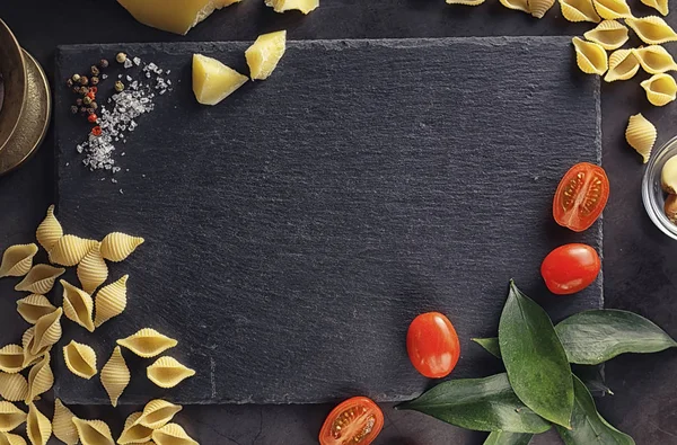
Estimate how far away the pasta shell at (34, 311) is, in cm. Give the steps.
Edges: (20, 316), (47, 298)
Physical size ≈ 1.8 cm
Size in pixels = √((47 - 20)² + (316 - 298)²) = 32 px
Focal length ≈ 930 px
Distance = focal length · physical size / size in pixels = 930 · 1.8 / 32 = 52.3 cm
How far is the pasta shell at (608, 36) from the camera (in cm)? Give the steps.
Edges: (583, 35), (628, 35)
Physical size ≈ 2.5 cm
Size in pixels = 628 - 583 = 45 px
Distance = focal length · physical size / size in pixels = 930 · 2.5 / 45 = 51.7 cm
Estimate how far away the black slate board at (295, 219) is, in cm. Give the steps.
Edges: (57, 172), (600, 161)
Physical size ≈ 30.1 cm
Size in pixels = √((600 - 57)² + (172 - 161)²) = 543 px
Distance = focal length · physical size / size in pixels = 930 · 30.1 / 543 = 51.6 cm
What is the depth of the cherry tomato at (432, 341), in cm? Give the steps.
Edges: (432, 311), (432, 378)
Physical size ≈ 3.6 cm
Size in pixels = 378 - 311 = 67 px
Distance = focal length · physical size / size in pixels = 930 · 3.6 / 67 = 50.0 cm
